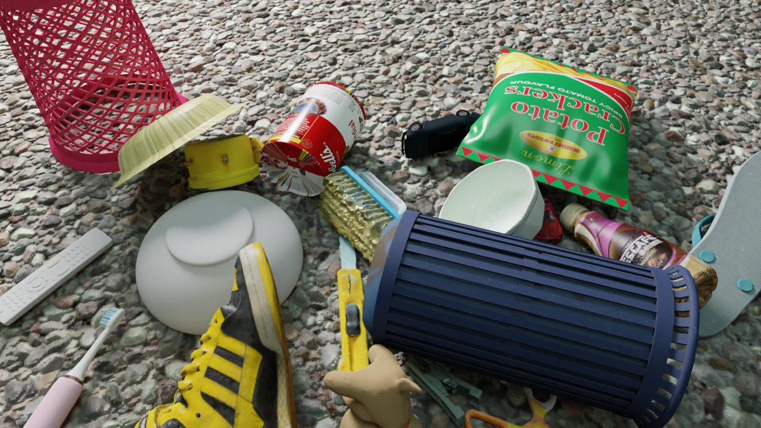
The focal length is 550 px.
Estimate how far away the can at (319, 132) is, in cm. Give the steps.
Endpoints: (347, 89), (281, 186)
True size: about 14.3 cm
Size in the image = sqrt((347 - 281)^2 + (186 - 89)^2) = 117 px
Depth = focal length * true size / size in the image = 550 * 14.3 / 117 = 67.2 cm
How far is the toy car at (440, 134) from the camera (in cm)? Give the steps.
Endpoints: (402, 136), (479, 116)
True size: about 10.3 cm
Size in the image = sqrt((479 - 402)^2 + (136 - 116)^2) = 80 px
Depth = focal length * true size / size in the image = 550 * 10.3 / 80 = 70.8 cm
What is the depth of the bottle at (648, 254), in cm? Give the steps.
Endpoints: (561, 211), (715, 289)
True size: about 17.9 cm
Size in the image = sqrt((715 - 561)^2 + (289 - 211)^2) = 173 px
Depth = focal length * true size / size in the image = 550 * 17.9 / 173 = 56.9 cm
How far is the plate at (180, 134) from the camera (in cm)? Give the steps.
Endpoints: (113, 186), (245, 104)
True size: about 17.8 cm
Size in the image = sqrt((245 - 113)^2 + (186 - 104)^2) = 155 px
Depth = focal length * true size / size in the image = 550 * 17.8 / 155 = 63.2 cm
